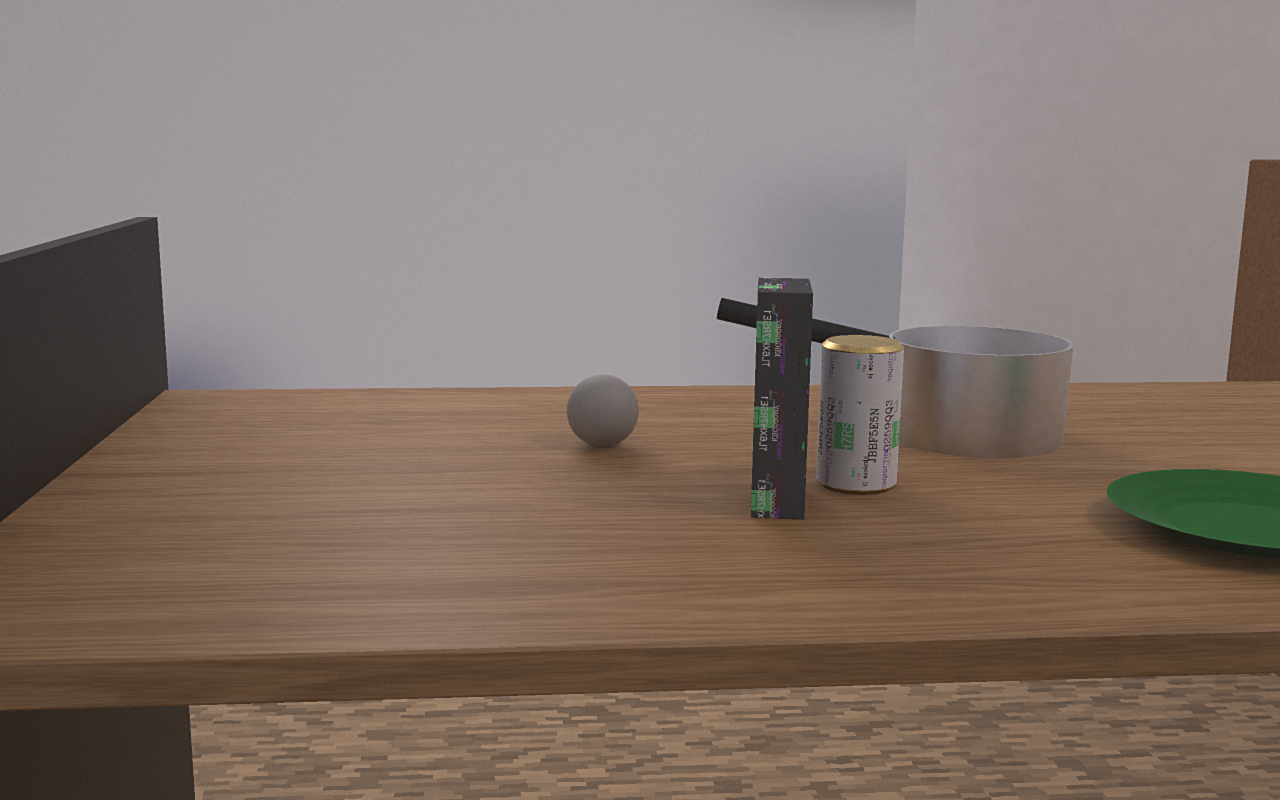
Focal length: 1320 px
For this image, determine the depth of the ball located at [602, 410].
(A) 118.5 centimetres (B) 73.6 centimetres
A
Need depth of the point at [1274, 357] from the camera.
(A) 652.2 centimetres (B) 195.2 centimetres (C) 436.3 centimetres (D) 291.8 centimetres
D
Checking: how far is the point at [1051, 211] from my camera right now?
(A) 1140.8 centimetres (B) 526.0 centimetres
B
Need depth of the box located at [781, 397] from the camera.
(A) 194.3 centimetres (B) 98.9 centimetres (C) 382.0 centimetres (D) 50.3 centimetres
B
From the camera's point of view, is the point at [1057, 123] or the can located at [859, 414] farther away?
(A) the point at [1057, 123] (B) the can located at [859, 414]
A
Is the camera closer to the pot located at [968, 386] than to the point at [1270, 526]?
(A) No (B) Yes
A
